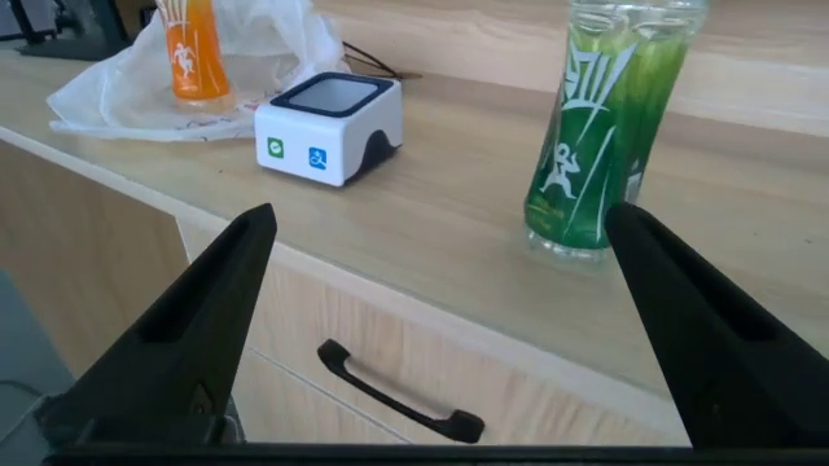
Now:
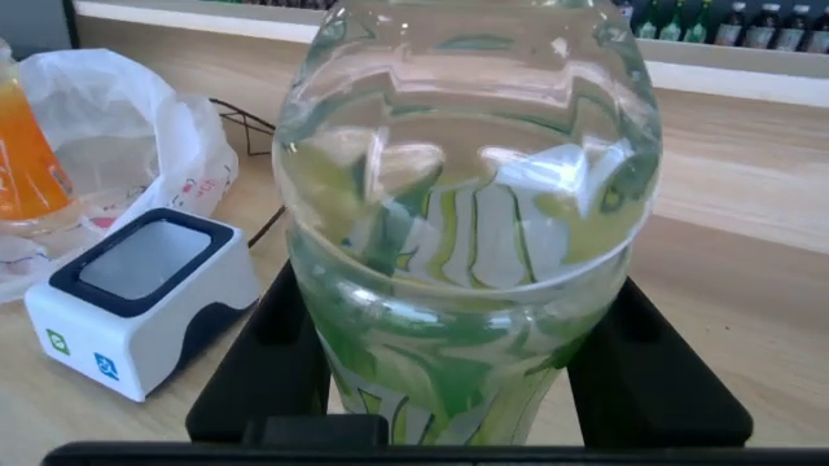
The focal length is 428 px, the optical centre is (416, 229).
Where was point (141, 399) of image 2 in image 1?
[341, 183]
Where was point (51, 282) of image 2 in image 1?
[272, 103]
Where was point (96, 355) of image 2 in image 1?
[311, 149]
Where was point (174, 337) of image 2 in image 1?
[361, 144]
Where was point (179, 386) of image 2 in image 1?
[361, 185]
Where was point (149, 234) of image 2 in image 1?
[326, 85]
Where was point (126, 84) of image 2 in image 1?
[268, 1]
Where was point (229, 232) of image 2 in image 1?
[390, 81]
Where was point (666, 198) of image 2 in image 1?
[726, 95]
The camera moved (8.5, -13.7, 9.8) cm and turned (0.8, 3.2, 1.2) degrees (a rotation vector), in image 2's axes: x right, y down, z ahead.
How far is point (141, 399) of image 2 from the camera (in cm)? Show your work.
Same point in image 1: (341, 183)
Lens distortion: small
With the camera's turn undone = (341, 183) rotated by (-0.8, -3.2, -1.2) degrees = (315, 190)
Parallax in y = 190 − 399 = -209 px
Pixels from centre = 190 − 229 = -39 px
Depth = (focal length × move down − pixels from centre × move ahead) ÷ parallax = (428 × (-13.7) − (-39) × 9.8) ÷ (-209) = (-5863.6 − (-382.2)) ÷ (-209) = -5481.4 ÷ (-209) = 26.2 cm
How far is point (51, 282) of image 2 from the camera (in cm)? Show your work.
Same point in image 1: (272, 103)
Lens distortion: small
With the camera's turn undone = (272, 103) rotated by (-0.8, -3.2, -1.2) degrees = (243, 110)
Parallax in x = 243 − 51 = 192 px
Pixels from centre = 243 − 416 = -173 px
Depth = (focal length × move right − pixels from centre × move ahead) ÷ parallax = (428 × 8.5 − (-173) × 9.8) ÷ 192 = (3638 − (-1695.4)) ÷ 192 = 5333.4 ÷ 192 = 27.8 cm
